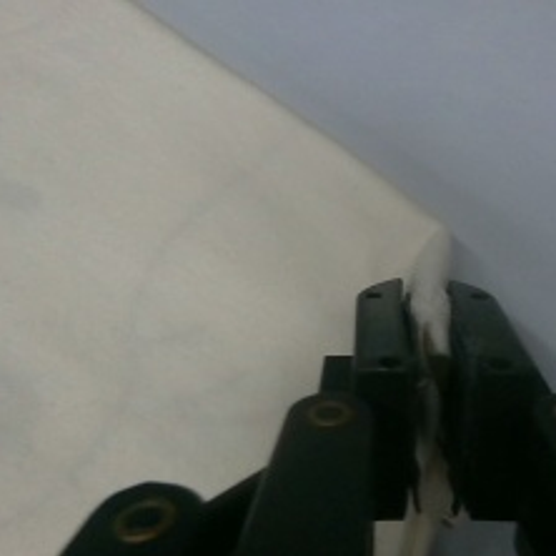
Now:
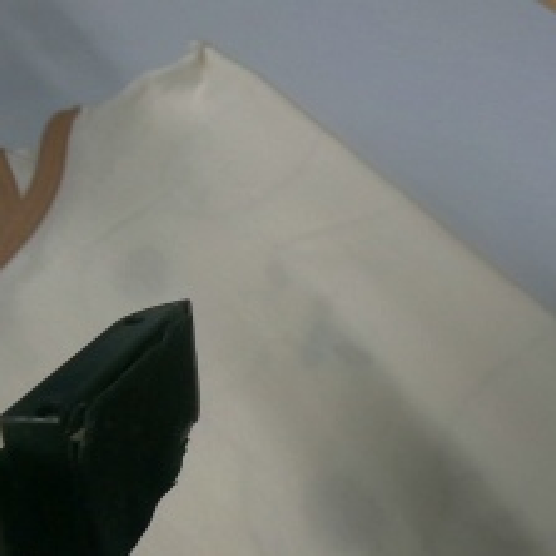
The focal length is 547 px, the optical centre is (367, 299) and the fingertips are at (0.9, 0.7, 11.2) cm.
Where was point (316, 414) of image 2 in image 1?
out of view
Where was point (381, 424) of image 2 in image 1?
[47, 284]
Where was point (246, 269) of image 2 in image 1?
out of view
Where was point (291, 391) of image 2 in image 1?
out of view
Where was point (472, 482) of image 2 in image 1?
[172, 343]
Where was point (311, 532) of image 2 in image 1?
out of view
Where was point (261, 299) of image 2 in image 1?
out of view
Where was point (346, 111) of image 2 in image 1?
out of view
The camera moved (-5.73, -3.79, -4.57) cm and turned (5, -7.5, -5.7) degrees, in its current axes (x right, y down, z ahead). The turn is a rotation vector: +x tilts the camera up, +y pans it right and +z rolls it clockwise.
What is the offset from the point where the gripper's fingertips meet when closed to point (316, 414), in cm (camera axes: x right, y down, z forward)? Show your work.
Same point in image 1: out of view, so can't triangulate
Depth ~ 17.3 cm
Right of the camera = (x - centre x) * depth / focal length = (316 - 367) * 17.3 / 547 = -1.6 cm
Down from the camera = (y - centre y) * depth / focal length = (414 - 299) * 17.3 / 547 = 3.6 cm
Offset = (right, down, depth) - fingertips = (-1.6, 3.6, 17.3) - (0.9, 0.7, 11.2) = (-2.5, 2.9, 6.1) cm
Between the fingers? no
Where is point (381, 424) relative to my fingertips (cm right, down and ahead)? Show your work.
Same point in image 1: (47, 284)
Lens distortion: small
With the camera's turn undone = (47, 284) rotated by (-5, 7.5, 5.7) degrees = (137, 305)
Shift in x = 137 - 381 = -244 px
Pixels from centre = 137 - 367 = -230 px
Depth = (focal length * move right - pixels from centre * move ahead) / shift = (547 * (-5.73) - (-230) * (-4.57)) / (-244) = (-3134.31 - 1051.1) / (-244) = -4185.41 / (-244) = 17.2 cm
Right of the camera = (x - centre x) * depth / focal length = (381 - 367) * 17.2 / 547 = 0.4 cm
Down from the camera = (y - centre y) * depth / focal length = (424 - 299) * 17.2 / 547 = 3.9 cm
Offset = (right, down, depth) - fingertips = (0.4, 3.9, 17.2) - (0.9, 0.7, 11.2) = (-0.5, 3.2, 6.0) cm
Between the fingers? no
